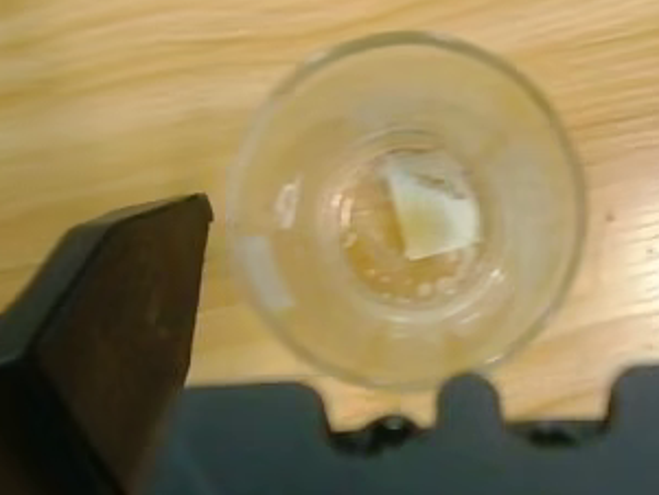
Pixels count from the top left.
Q1. Order the surface at <106, 79> and the surface at <5, 417> by distance to the camera: which is closest?
A: the surface at <5, 417>
B: the surface at <106, 79>
A1. A

Q2. Checking: how far is the surface at <97, 145> from my camera right now?
A: 22.2 cm
B: 42.7 cm
A2. A

Q3. Please tell me the depth of the surface at <49, 112> as seen from the camera.
A: 22.4 cm
B: 15.5 cm
A3. A

